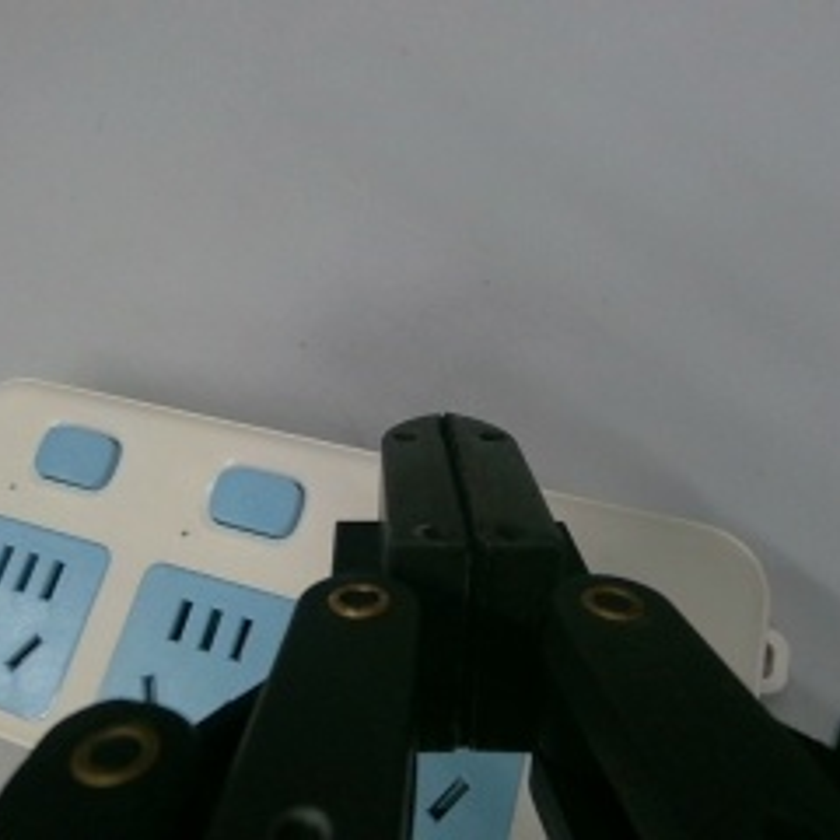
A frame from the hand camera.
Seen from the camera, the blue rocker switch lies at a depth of 14.8 centimetres.
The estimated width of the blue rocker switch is 1.2 centimetres.
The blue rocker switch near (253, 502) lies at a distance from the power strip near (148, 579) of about 2.5 centimetres.
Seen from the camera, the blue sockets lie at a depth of 15.0 centimetres.
